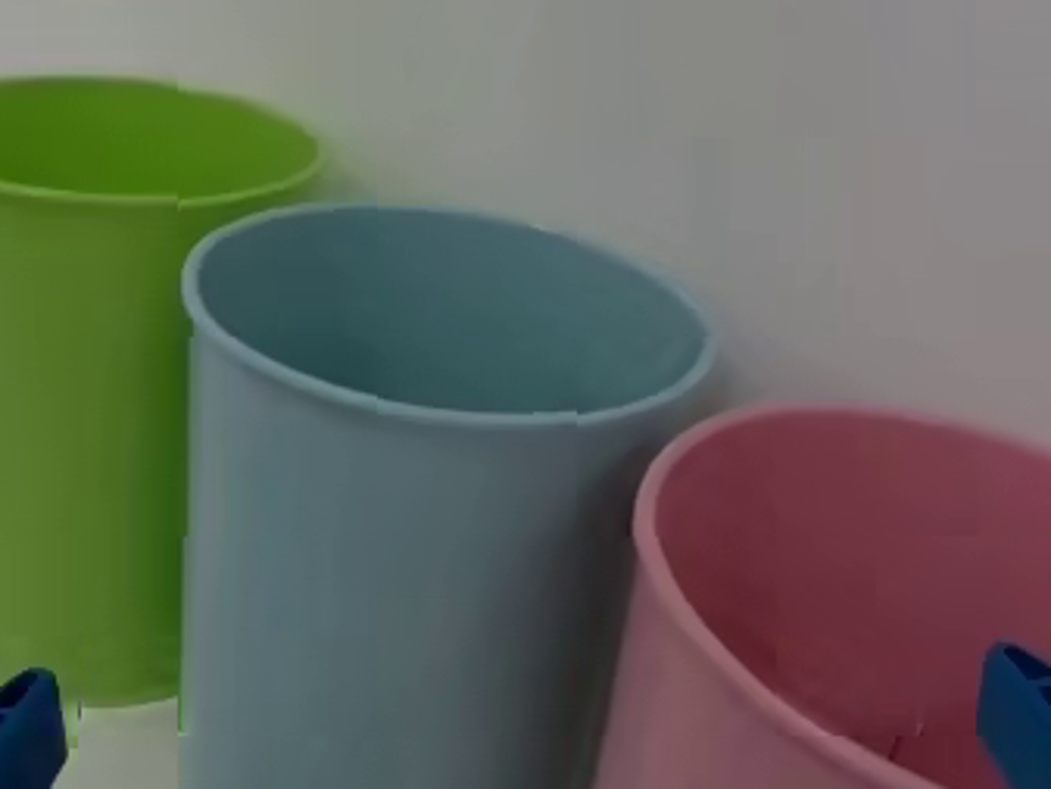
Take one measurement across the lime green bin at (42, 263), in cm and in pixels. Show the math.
Real span ≈ 26.7 cm
Edges: (102, 79), (102, 703)
Apparent span = 703 - 79 = 624 px
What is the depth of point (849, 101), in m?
0.377
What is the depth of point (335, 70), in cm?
52.5
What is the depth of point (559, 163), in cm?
45.6
